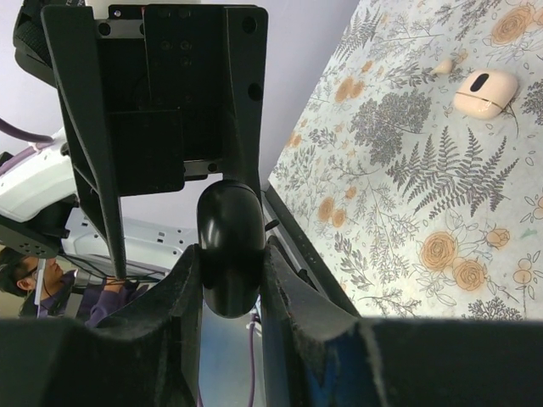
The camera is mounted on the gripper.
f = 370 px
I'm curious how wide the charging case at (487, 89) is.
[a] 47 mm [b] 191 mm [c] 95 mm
[a] 47 mm
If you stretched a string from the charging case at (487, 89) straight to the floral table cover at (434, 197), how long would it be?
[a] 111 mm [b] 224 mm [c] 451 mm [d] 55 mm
[a] 111 mm
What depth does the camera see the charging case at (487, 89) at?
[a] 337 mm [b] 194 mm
[a] 337 mm
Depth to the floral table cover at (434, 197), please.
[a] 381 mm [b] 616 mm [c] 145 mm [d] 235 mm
[a] 381 mm
